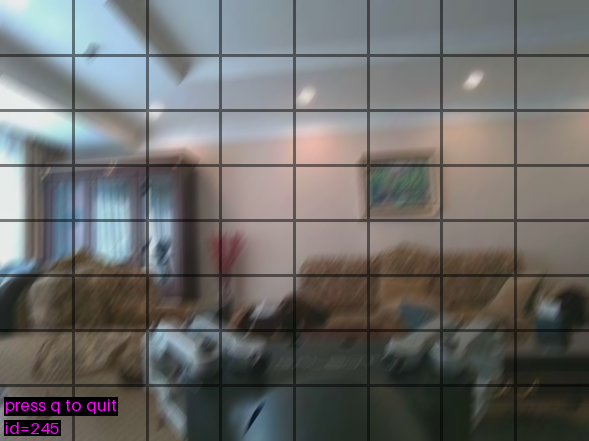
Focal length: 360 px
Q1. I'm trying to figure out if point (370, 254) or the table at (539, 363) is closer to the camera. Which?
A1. table at (539, 363)

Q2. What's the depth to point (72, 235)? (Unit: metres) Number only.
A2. 3.71

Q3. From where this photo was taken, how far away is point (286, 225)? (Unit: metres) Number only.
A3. 3.83

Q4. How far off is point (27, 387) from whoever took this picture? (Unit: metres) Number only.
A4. 1.44

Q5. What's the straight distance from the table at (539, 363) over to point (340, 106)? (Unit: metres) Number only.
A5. 2.91

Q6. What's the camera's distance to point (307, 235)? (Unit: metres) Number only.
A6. 3.79

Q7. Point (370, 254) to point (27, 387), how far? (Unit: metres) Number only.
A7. 2.93

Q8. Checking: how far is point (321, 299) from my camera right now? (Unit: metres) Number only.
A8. 3.37

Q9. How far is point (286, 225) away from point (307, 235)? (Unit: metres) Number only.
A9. 0.25

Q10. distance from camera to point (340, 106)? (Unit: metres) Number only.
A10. 3.71

